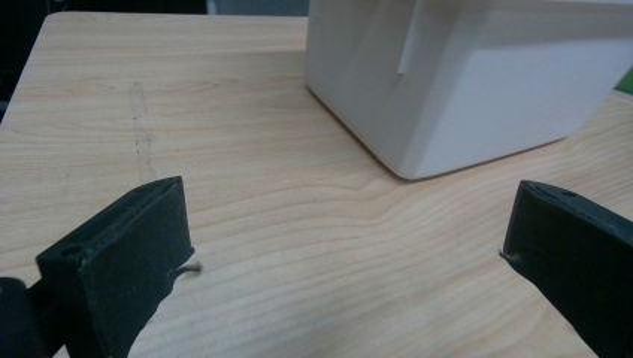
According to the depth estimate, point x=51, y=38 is 316 mm from the camera.
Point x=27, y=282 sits 124 mm from the camera.
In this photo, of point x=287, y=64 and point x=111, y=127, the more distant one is point x=287, y=64.
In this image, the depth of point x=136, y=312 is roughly 66 mm.
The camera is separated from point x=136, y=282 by 66 mm.
